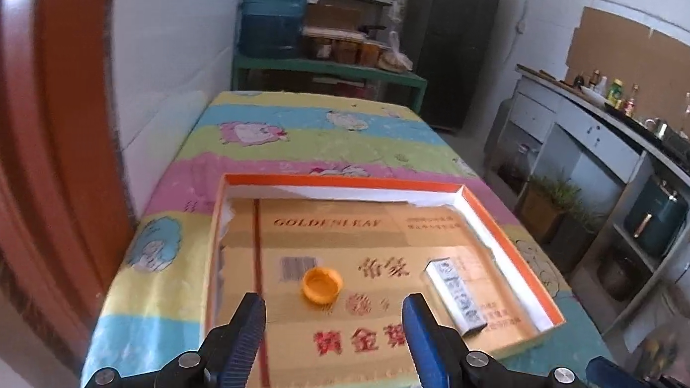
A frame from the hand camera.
A grasp on the small orange bottle cap requires a jaw opening of about 3.3 centimeters.
Measured from the camera, the closer of the box @ [379, 232] and the small orange bottle cap is the small orange bottle cap.
Straight-line distance, the box @ [379, 232] to the small orange bottle cap @ [321, 283]: 10.6 centimeters.
